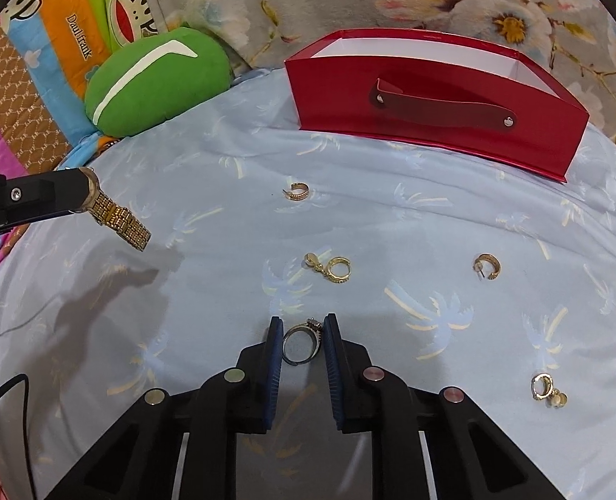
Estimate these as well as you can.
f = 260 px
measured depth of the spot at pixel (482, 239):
14.9 cm
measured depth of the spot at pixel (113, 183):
28.8 cm
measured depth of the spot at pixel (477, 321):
11.6 cm
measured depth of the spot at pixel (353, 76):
20.9 cm
